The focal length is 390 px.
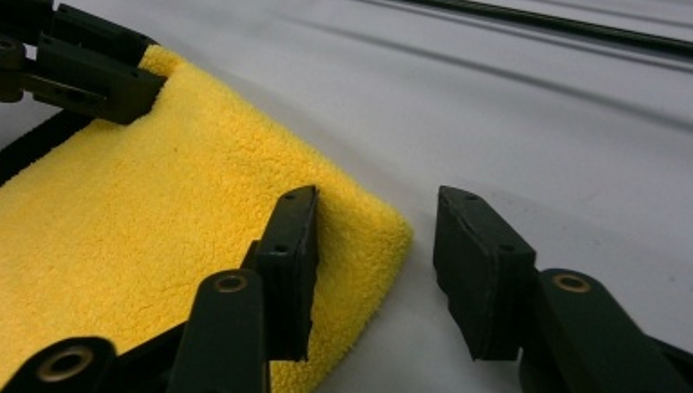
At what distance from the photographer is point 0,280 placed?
0.113 m

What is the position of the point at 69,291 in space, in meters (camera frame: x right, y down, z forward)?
(-0.073, 0.025, 0.102)

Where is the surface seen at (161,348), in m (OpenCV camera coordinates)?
(-0.029, 0.024, 0.062)

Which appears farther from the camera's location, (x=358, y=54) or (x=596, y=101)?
(x=358, y=54)

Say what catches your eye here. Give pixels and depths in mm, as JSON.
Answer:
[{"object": "cloth", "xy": [143, 228], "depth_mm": 109}]

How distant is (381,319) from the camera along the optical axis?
0.104 m

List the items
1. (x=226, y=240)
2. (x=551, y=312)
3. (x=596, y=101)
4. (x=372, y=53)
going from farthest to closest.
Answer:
(x=372, y=53) → (x=596, y=101) → (x=226, y=240) → (x=551, y=312)

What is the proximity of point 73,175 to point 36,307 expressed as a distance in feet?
0.173

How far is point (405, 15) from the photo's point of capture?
6.29 inches

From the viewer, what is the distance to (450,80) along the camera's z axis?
0.140 meters

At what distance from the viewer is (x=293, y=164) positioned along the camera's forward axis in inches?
3.91

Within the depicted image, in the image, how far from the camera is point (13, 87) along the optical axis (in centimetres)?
12.8

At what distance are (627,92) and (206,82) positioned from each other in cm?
14.0

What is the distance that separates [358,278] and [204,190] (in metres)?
0.051

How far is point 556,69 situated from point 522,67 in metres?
0.011

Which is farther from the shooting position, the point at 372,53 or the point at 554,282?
the point at 372,53

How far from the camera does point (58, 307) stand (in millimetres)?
100

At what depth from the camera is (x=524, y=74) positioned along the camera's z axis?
134mm
